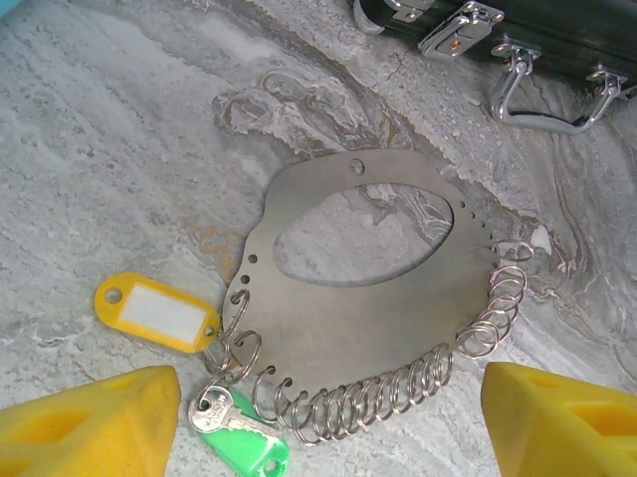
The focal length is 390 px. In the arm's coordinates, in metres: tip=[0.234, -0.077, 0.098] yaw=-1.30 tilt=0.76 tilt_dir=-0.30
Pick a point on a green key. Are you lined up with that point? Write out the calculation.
Green key: pixel (224, 417)
Spot straight below the gripper: (239, 350)
Offset right in the picture: about -0.006 m
Offset up in the picture: about -0.028 m
Picture right, in the arm's axes = (cos(yaw), sin(yaw)) = (cos(-1.30), sin(-1.30)) = (0.267, -0.964)
Picture up, in the arm's axes = (-sin(yaw), cos(yaw)) = (0.964, 0.267)
Move = offset right * picture right + offset up * picture up = -0.006 * (0.267, -0.964) + (-0.028) * (0.964, 0.267) = (-0.029, -0.002) m
New position = tip + move = (0.234, -0.077) + (-0.029, -0.002) = (0.205, -0.079) m
Length of the move = sqrt((-0.029)^2 + (-0.002)^2) = 0.029 m
Lined up (within 0.02 m)? 0.029 >= 0.02, so no
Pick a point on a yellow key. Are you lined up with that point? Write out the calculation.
Yellow key: pixel (135, 305)
Spot straight below the gripper: (239, 350)
Offset right in the picture: about -0.042 m
Offset up in the picture: about 0.019 m
Picture right, in the arm's axes = (cos(yaw), sin(yaw)) = (cos(-1.30), sin(-1.30)) = (0.267, -0.964)
Picture up, in the arm's axes = (-sin(yaw), cos(yaw)) = (0.964, 0.267)
Move = offset right * picture right + offset up * picture up = -0.042 * (0.267, -0.964) + 0.019 * (0.964, 0.267) = (0.007, 0.046) m
New position = tip + move = (0.234, -0.077) + (0.007, 0.046) = (0.241, -0.031) m
Length of the move = sqrt(0.007^2 + 0.046^2) = 0.047 m
Lined up (within 0.02 m)? 0.047 >= 0.02, so no
